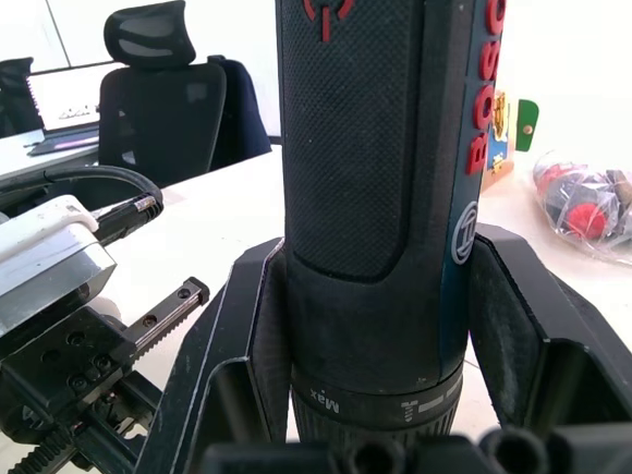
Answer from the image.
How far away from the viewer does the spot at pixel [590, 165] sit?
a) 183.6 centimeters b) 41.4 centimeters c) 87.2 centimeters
b) 41.4 centimeters
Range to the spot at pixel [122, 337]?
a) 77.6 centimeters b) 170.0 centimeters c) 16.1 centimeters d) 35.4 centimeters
c) 16.1 centimeters
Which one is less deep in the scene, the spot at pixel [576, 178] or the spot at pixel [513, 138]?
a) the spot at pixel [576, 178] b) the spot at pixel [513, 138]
a) the spot at pixel [576, 178]
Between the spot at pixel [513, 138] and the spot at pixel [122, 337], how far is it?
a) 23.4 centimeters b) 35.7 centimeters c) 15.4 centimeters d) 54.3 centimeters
d) 54.3 centimeters
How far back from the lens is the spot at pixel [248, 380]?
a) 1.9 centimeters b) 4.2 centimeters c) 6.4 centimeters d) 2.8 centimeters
c) 6.4 centimeters
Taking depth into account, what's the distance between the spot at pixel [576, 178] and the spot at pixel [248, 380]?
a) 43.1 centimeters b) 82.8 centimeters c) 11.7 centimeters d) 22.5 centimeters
a) 43.1 centimeters
